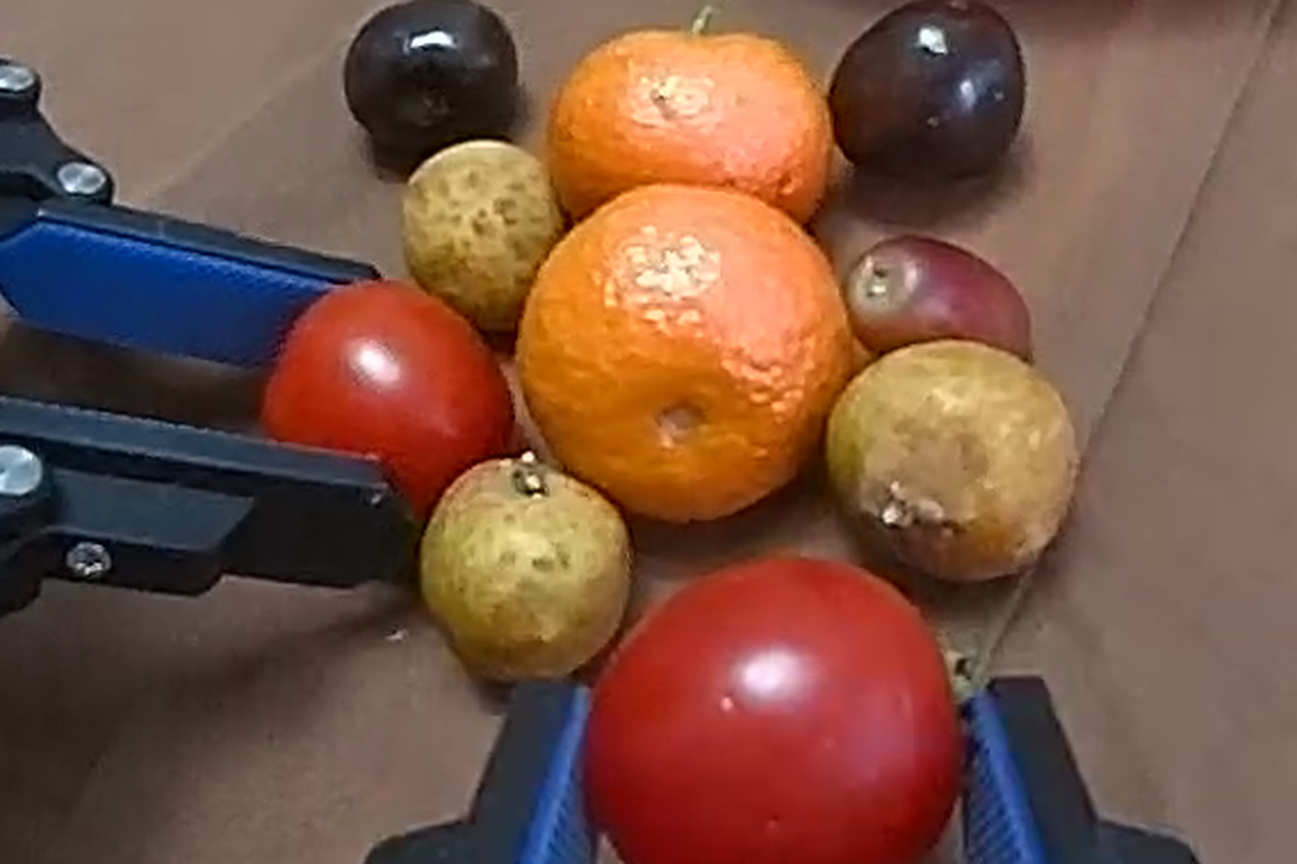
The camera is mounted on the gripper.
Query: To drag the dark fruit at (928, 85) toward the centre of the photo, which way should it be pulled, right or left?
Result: left
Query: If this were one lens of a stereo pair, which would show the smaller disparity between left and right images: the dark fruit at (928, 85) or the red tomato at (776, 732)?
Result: the dark fruit
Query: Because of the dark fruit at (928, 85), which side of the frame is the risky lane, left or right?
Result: right
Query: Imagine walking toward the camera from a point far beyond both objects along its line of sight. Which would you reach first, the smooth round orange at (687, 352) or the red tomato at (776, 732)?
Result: the smooth round orange
